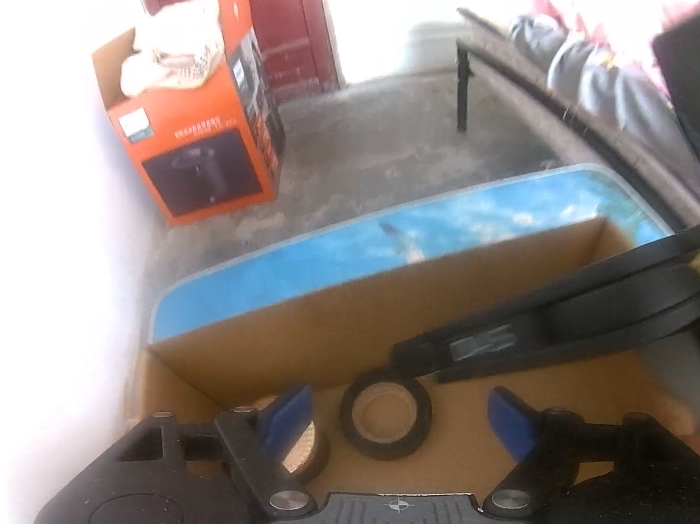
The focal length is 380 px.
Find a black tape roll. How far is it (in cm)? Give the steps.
Position in the image: (389, 431)
Opposite edges: (341, 422), (430, 406)
Size in the image = √((430 − 341)² + (422 − 406)²) = 90 px
Real size ≈ 6.3 cm
Depth = focal length × real size ÷ size in the image = 380 × 6.3 ÷ 90 = 26.6 cm
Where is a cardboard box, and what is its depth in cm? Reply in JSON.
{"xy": [206, 149], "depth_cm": 93.4}
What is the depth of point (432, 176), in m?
1.141
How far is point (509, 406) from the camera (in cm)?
11.4
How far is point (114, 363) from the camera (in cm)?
77.0
